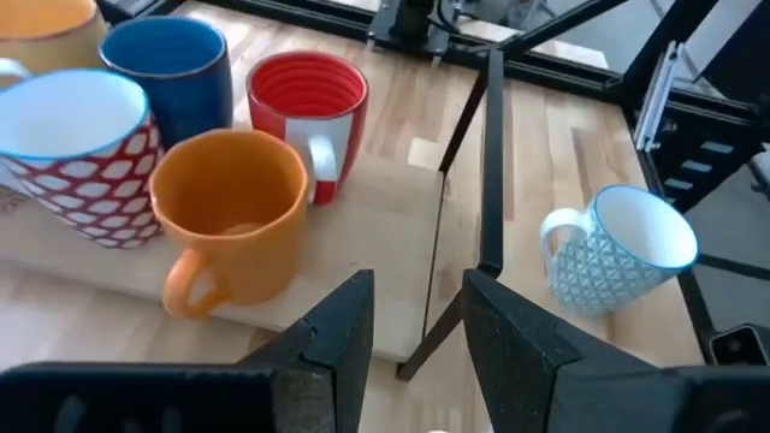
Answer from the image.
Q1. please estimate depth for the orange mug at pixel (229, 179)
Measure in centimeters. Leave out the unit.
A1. 27.7

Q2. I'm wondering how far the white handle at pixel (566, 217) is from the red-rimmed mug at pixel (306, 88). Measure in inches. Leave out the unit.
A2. 9.4

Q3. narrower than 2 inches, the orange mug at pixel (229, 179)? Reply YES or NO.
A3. NO.

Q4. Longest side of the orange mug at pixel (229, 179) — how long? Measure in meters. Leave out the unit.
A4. 0.118

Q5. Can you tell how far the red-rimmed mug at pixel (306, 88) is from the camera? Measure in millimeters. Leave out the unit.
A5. 321

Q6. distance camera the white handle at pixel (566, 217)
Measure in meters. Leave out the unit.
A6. 0.321

